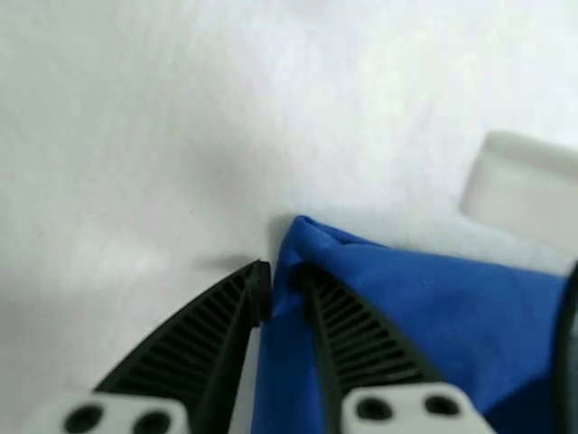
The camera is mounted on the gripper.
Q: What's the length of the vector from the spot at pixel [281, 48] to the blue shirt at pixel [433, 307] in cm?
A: 9.2 cm.
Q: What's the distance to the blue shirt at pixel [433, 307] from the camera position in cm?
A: 13.1 cm.
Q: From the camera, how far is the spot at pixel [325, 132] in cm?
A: 11.9 cm.
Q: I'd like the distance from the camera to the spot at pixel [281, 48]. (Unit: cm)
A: 11.3 cm.
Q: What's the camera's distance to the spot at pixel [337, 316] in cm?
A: 10.3 cm.
